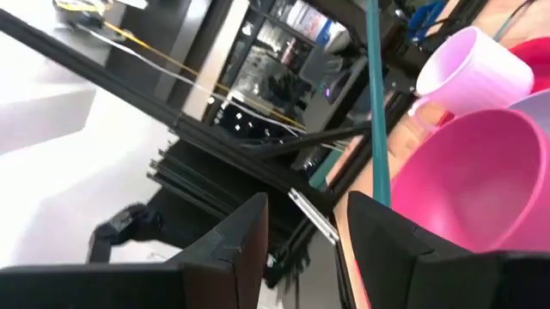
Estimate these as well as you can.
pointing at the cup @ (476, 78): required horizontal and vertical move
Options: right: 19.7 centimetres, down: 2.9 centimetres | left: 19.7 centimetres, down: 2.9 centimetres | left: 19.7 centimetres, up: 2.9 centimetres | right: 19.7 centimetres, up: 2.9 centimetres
right: 19.7 centimetres, up: 2.9 centimetres
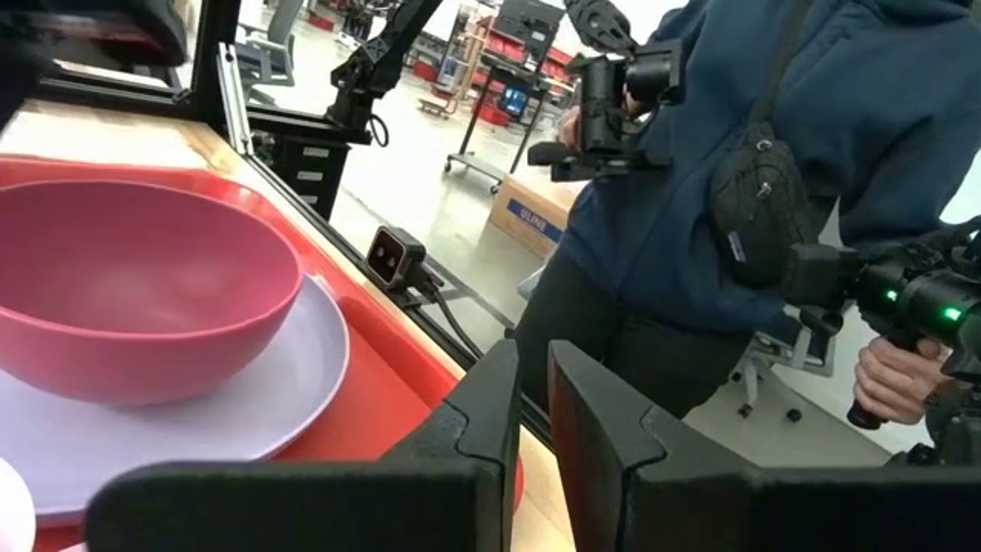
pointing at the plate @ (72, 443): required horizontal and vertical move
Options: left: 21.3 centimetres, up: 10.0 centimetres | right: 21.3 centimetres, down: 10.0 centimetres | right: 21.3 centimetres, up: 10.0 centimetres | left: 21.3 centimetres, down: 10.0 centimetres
left: 21.3 centimetres, down: 10.0 centimetres
